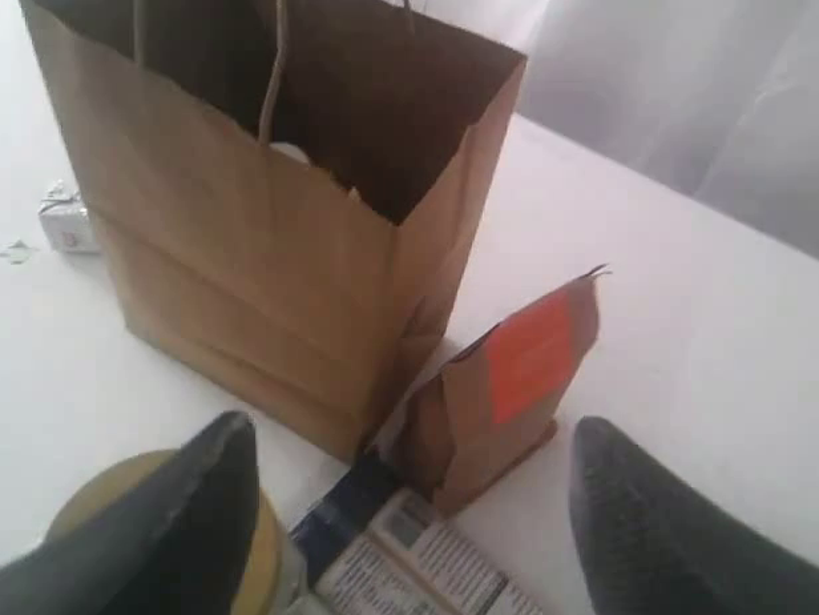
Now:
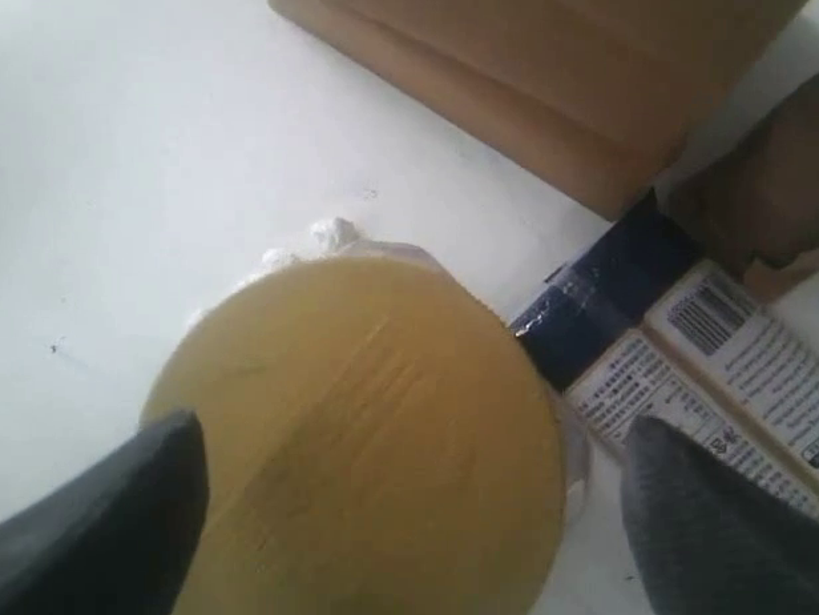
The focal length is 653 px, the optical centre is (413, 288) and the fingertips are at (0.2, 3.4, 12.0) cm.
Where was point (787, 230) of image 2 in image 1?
[436, 459]
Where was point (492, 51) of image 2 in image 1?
[264, 356]
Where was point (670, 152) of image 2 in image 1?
[379, 417]
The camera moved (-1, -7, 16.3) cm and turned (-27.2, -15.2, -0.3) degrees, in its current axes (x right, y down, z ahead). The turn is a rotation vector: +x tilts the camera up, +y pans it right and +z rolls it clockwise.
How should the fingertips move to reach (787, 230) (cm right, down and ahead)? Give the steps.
Match in image 1: (436, 459)
Lens distortion: small
With the camera's turn undone = (436, 459) rotated by (27.2, 15.2, 0.3) degrees = (618, 142)
Disparity in x = 618 − 787 = -169 px
Pixels from centre = 618 − 413 = 205 px
Depth = (focal length × move right − pixels from centre × move ahead) / disparity = (653 × (-1) − 205 × 16.3) / (-169) = (-653 − 3341.5) / (-169) = -3994.5 / (-169) = 23.6 cm
Right of the camera ≈ 13.3 cm
Down from the camera ≈ -2.0 cm
Offset = (right, down, depth) − fingertips = (13.3, -2.0, 23.6) − (0.2, 3.4, 12.0) = (13.1, -5.4, 11.6) cm
Would closing now pinch that exact spot? no
